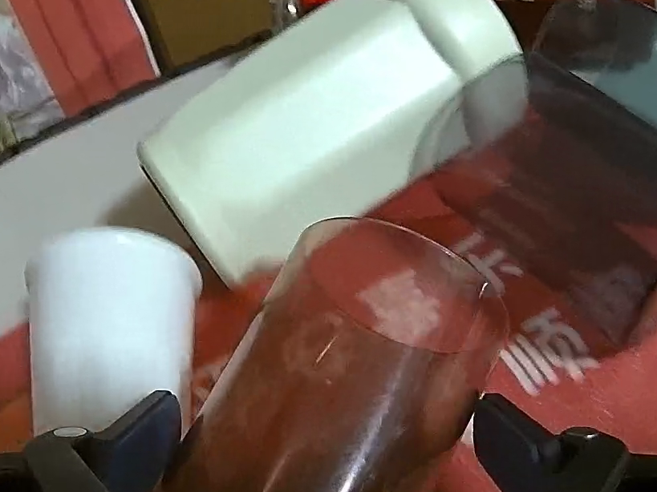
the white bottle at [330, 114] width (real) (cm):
6.9
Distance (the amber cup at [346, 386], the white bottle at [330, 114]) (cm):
9.9
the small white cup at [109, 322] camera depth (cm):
16.9
